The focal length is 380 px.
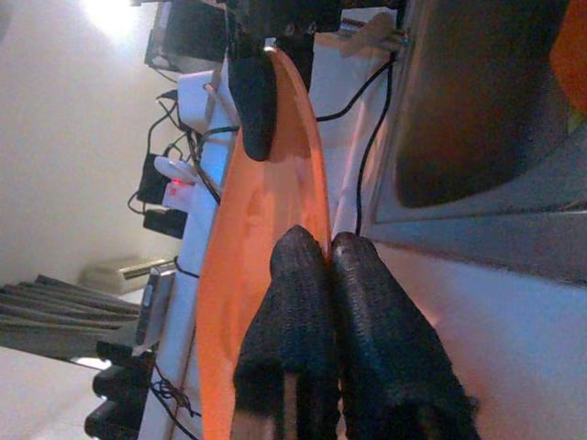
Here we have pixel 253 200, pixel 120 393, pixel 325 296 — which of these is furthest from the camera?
pixel 120 393

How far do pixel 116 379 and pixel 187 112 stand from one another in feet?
1.301

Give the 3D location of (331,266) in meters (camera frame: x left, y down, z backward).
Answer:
(-0.008, 0.010, -0.085)

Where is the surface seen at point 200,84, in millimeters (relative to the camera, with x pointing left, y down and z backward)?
(119, -168, -451)

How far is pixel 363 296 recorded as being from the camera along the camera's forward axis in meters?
0.068

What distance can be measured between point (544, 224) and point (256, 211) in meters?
0.140

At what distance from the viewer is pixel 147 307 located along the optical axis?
45.5 cm

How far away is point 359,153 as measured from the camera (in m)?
0.503

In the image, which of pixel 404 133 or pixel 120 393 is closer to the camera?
pixel 404 133

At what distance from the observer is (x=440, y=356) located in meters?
0.060

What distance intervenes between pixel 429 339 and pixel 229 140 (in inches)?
17.39

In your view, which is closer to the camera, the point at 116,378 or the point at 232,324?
the point at 232,324

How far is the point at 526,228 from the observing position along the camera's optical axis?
0.426 feet

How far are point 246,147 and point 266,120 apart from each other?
0.026 meters

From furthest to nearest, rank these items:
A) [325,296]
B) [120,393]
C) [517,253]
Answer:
[120,393] → [517,253] → [325,296]

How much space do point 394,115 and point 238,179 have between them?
0.869 feet

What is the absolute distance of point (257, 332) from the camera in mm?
64

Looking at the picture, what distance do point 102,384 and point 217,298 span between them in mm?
420

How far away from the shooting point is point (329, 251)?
94 mm

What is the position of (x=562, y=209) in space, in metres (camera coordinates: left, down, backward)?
(-0.084, -0.004, -0.116)

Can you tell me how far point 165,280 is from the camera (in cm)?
47.1

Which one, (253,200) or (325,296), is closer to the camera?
(325,296)

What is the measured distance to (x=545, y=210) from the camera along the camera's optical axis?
124 millimetres
